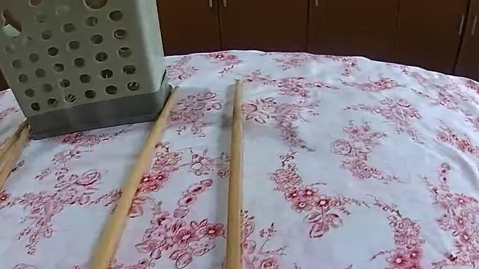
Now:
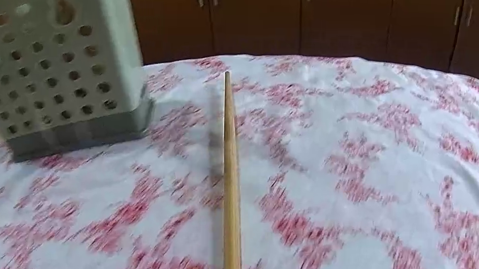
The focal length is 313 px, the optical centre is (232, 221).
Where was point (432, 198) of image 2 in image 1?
[429, 180]
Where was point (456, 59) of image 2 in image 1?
[460, 66]
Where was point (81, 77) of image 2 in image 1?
[108, 59]
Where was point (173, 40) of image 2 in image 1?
[182, 39]
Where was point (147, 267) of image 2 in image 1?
[167, 228]
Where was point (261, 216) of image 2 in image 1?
[274, 187]
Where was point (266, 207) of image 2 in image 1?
[278, 180]
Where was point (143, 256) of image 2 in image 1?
[163, 219]
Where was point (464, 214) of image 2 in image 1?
[459, 195]
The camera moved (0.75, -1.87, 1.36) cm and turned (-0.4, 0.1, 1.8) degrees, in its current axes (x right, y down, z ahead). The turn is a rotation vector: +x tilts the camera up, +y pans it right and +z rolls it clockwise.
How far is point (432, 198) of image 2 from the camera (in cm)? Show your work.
In image 1: (429, 180)
Lens distortion: too large to triangulate
Depth by eye ~ 16.2 cm
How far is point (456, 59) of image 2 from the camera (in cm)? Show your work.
In image 1: (460, 66)
Lens distortion: too large to triangulate
Depth by eye ~ 110.1 cm
